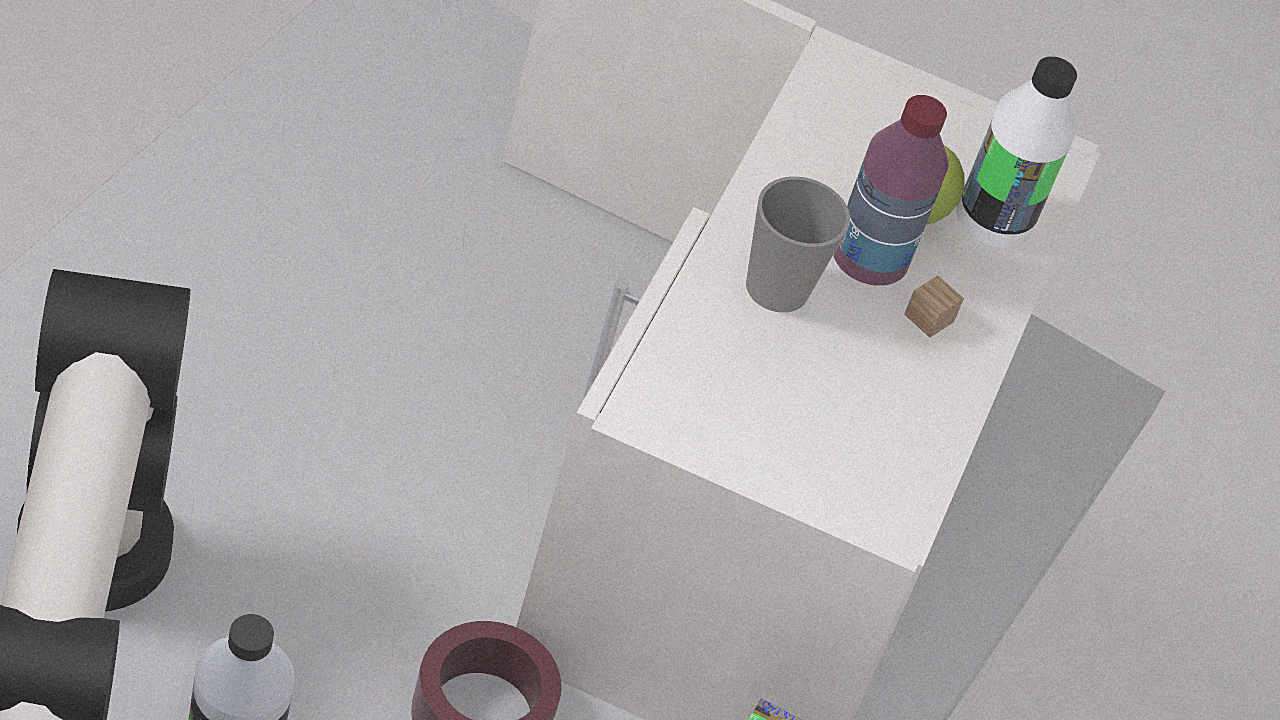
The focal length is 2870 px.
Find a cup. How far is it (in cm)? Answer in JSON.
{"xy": [793, 241], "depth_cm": 200.5}
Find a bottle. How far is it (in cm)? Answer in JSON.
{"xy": [895, 194], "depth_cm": 203.6}
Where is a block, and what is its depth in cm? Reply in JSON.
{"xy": [933, 306], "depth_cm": 206.9}
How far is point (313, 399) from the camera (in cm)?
231.4
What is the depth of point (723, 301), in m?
2.069
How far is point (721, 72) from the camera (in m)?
2.343
